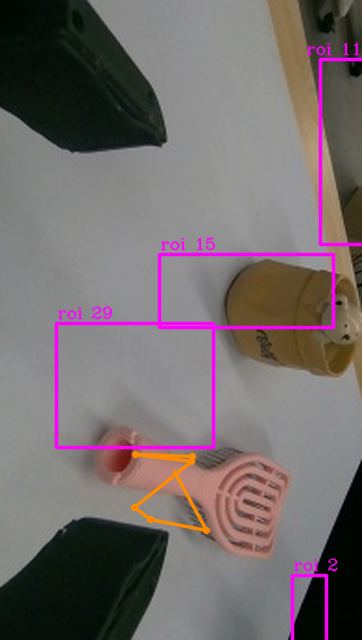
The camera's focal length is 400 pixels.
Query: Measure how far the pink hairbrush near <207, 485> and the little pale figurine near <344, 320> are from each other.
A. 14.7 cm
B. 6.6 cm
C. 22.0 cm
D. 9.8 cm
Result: A.
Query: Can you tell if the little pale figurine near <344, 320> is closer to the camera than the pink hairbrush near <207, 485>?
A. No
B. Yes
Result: B.
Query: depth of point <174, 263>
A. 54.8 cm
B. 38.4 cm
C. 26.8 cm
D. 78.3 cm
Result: C.
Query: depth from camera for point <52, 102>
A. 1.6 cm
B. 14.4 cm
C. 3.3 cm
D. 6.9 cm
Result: D.
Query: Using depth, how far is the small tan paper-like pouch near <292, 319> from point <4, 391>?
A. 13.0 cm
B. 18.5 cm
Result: B.
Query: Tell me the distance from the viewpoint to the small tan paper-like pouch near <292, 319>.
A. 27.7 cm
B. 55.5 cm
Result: A.
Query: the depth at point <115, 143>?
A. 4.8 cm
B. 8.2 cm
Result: B.
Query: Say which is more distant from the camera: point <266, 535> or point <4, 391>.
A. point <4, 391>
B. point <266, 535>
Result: B.
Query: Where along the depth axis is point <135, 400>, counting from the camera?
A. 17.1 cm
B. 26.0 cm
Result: B.
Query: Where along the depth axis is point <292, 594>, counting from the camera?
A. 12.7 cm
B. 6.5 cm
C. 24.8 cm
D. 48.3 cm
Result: D.
